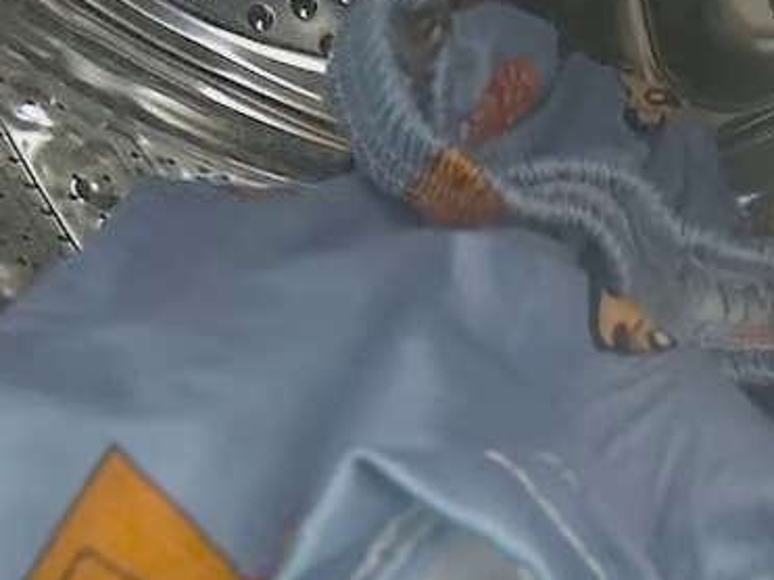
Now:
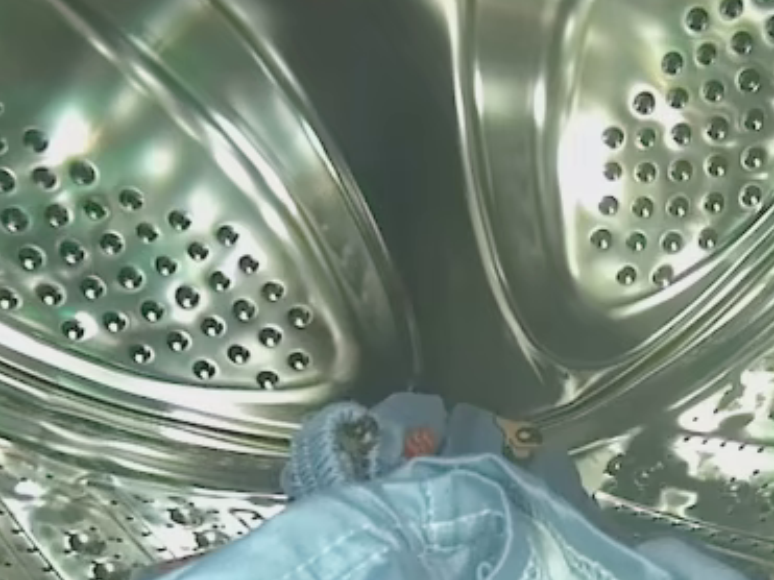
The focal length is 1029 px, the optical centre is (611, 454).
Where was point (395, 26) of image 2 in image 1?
out of view
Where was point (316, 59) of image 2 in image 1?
out of view
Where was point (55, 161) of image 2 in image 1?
out of view
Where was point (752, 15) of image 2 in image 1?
out of view
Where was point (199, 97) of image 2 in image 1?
out of view
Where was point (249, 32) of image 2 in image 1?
out of view
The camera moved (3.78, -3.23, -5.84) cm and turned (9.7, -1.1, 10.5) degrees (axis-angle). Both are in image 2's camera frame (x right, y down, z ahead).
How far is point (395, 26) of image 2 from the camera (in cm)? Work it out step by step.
In image 1: out of view, so can't triangulate
Estimated depth: about 36.2 cm
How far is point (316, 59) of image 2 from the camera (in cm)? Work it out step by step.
In image 1: out of view, so can't triangulate
Estimated depth: about 36.4 cm
